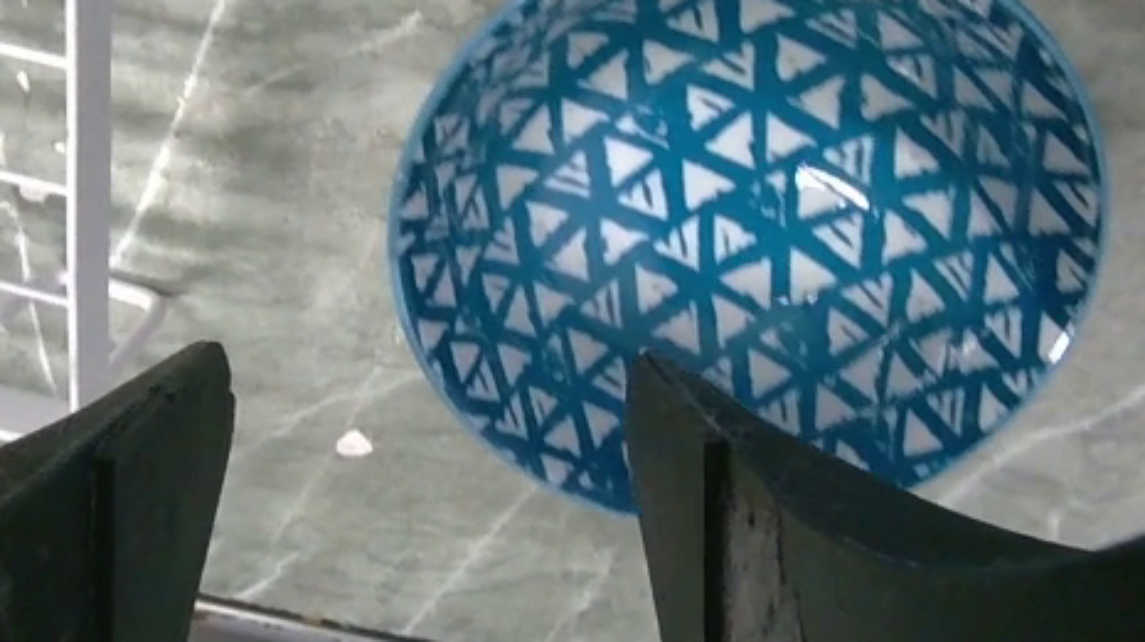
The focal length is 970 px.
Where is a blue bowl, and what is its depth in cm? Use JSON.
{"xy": [776, 151], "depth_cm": 20.0}
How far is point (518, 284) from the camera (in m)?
0.20
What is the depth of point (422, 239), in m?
0.17
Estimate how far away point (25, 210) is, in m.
0.24
